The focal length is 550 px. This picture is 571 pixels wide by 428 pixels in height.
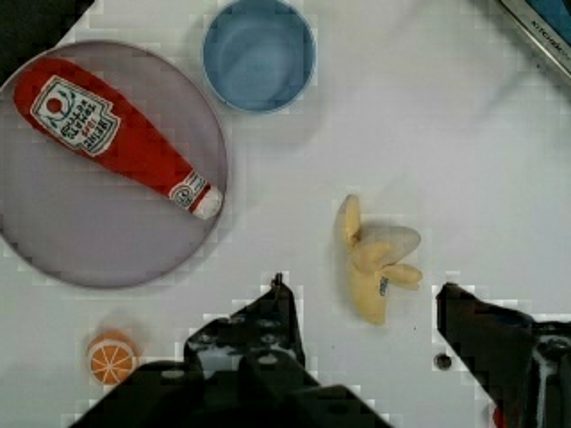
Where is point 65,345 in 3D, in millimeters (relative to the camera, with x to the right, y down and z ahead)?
(-228, 136, 564)

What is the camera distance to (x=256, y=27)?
0.565 meters

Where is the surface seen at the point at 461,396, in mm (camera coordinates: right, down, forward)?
(182, 190, 584)

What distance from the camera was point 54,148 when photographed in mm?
562

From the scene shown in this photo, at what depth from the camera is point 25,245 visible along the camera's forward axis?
55.5 cm

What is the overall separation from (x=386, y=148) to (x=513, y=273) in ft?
0.611

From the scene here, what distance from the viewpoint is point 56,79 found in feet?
1.697

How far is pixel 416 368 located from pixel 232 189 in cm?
26.7

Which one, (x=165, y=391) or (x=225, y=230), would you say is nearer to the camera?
(x=165, y=391)

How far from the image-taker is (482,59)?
595 millimetres

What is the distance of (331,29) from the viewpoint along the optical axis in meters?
0.583

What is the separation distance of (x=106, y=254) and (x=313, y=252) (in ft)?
0.708

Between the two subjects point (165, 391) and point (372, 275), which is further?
point (372, 275)

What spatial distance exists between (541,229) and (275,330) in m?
0.539

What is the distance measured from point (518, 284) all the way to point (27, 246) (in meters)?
0.510

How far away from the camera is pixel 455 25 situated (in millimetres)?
594

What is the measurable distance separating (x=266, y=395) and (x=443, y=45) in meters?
0.565

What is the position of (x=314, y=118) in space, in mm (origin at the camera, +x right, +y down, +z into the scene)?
(31, -101, 581)

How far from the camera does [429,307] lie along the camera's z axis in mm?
584

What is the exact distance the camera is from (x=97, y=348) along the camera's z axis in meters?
0.554

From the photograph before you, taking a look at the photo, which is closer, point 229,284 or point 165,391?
point 165,391
